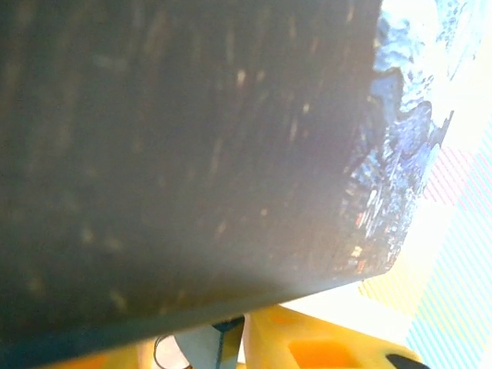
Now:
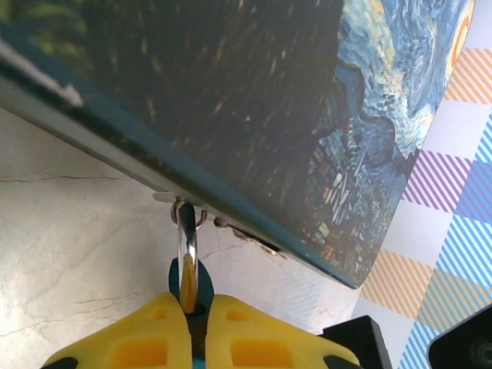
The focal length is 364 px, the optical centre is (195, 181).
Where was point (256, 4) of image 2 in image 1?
moved
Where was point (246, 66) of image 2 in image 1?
moved
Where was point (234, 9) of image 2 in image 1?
moved
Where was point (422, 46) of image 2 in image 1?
[467, 0]
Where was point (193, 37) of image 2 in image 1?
moved
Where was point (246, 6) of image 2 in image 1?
moved
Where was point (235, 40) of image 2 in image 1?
moved
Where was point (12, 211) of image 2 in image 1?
out of view
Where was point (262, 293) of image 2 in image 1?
hidden
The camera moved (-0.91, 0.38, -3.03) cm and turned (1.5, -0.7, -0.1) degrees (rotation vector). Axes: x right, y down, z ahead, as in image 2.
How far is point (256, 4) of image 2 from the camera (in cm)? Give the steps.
Match in image 1: it moved, so can't triangulate
Depth ≈ 4.8 cm
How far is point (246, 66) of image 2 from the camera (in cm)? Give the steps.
Match in image 1: it moved, so can't triangulate
Depth ≈ 5.1 cm
